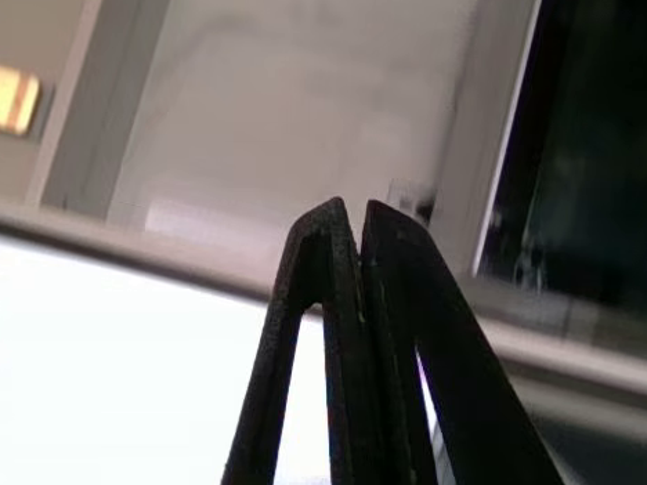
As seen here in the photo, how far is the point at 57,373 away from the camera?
2.100 feet

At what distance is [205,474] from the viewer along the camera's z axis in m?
0.626

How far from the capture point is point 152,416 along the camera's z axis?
639 mm

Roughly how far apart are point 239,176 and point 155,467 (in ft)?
3.172

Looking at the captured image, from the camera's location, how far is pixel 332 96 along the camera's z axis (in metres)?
1.589

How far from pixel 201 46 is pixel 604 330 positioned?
0.882 meters

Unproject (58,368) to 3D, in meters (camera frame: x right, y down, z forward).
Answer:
(-0.193, 0.091, 0.641)

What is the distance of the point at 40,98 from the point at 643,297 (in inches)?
39.32

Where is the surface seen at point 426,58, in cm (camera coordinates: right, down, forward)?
(17.7, -32.6, 161.3)

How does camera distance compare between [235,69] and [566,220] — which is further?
[235,69]

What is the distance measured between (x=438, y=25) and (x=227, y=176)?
18.32 inches

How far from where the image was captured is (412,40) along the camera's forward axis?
1.614 meters

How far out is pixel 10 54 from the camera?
1.494 m

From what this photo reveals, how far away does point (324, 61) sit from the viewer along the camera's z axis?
1593 mm

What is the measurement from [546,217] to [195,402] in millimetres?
496

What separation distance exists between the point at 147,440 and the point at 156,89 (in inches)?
40.18

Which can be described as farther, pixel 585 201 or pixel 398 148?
pixel 398 148

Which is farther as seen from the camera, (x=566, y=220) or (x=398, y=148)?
(x=398, y=148)

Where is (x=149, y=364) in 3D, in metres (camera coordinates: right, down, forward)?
(-0.128, 0.088, 0.647)

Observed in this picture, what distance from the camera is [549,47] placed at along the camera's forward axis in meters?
0.996

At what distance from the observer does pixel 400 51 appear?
1610 mm
